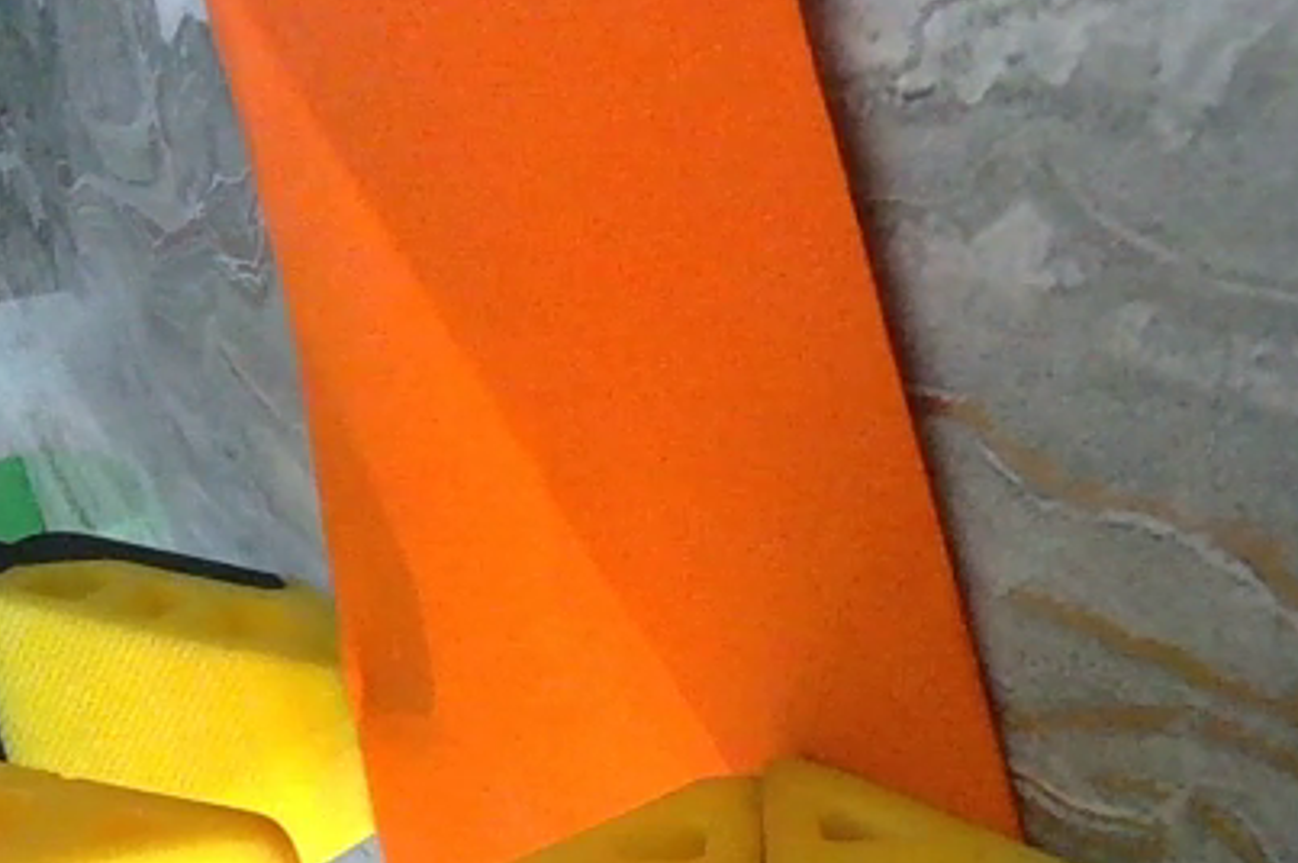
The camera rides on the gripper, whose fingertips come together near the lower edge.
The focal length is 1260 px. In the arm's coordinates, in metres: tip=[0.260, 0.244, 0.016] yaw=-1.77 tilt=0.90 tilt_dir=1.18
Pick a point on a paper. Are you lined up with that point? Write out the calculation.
Paper: at (558, 223)
Going straight down, the gripper lands at: (802, 812)
Gap right in the image ≈ -0.026 m
Gap up in the image ≈ 0.042 m
Image right, in the arm's axes = (cos(yaw), sin(yaw)) = (cos(-1.77), sin(-1.77)) = (-0.198, -0.980)
Image up, in the arm's axes = (-sin(yaw), cos(yaw)) = (0.980, -0.198)
Move = gap right * image right + gap up * image up = -0.026 * (-0.198, -0.980) + 0.042 * (0.980, -0.198) = (0.046, 0.017) m
Goal = tip + move = (0.260, 0.244) + (0.046, 0.017) = (0.306, 0.261) m
Length of the move = sqrt(0.046^2 + 0.017^2) = 0.049 m
Lined up (within 0.02 m)? 0.049 >= 0.02, so no
